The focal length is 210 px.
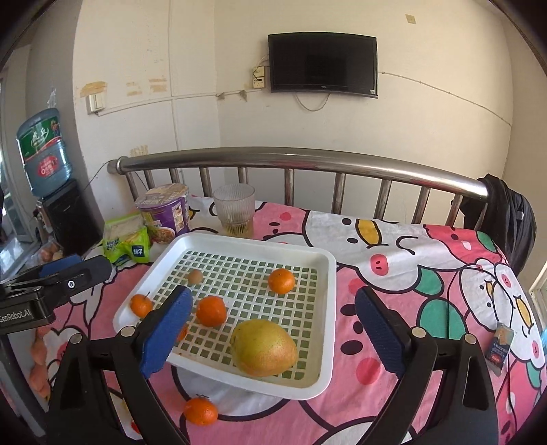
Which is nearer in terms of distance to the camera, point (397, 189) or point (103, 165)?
point (103, 165)

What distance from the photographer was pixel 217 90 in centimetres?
142.2

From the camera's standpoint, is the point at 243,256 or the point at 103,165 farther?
the point at 103,165

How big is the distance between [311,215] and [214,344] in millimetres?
385

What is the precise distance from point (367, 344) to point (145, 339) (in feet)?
0.939

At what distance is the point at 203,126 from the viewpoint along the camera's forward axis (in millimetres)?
1410

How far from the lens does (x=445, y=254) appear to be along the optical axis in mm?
373

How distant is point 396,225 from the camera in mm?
484

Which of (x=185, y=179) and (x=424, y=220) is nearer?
(x=185, y=179)

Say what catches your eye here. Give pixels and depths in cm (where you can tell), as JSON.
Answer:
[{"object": "small brown fruit", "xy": [195, 276], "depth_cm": 32.8}, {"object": "small packet", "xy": [500, 346]}, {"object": "yellow-green pear", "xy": [263, 347], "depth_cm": 18.2}, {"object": "white slotted tray", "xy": [239, 243], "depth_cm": 39.3}, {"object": "black bag", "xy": [506, 212]}]

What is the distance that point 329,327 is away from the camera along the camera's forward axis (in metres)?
0.242

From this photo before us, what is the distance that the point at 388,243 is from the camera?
43.0 cm

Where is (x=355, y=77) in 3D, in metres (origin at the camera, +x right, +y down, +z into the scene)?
(0.555, -1.000, 1.052)

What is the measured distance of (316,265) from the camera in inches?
14.37

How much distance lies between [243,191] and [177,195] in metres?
0.146

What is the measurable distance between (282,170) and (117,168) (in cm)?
122.2

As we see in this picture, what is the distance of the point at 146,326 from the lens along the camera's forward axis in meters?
0.071

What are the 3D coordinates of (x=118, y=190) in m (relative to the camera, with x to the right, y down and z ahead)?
(-0.753, -0.188, 0.817)
